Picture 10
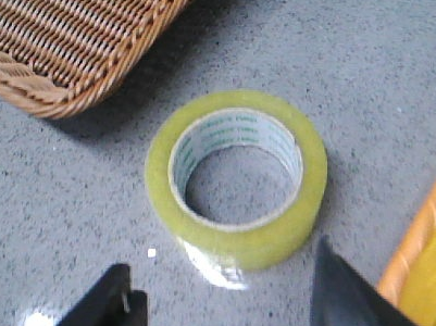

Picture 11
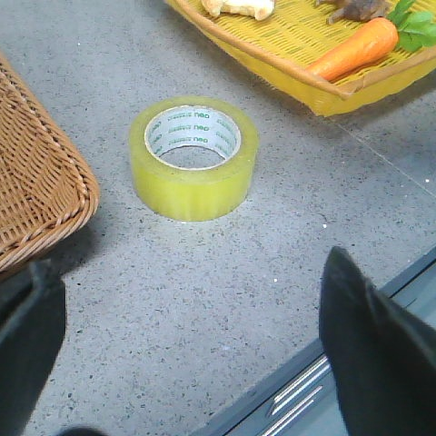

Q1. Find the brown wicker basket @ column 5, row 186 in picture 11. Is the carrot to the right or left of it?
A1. right

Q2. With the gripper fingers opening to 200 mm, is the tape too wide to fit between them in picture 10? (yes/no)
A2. No

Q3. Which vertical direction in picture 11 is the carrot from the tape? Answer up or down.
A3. up

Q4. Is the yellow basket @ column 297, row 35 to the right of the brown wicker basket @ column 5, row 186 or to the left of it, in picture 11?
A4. right

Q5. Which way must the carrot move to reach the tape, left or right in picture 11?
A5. left

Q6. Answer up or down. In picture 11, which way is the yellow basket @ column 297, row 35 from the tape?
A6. up

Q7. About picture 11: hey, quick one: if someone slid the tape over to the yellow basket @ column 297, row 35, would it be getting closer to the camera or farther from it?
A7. farther

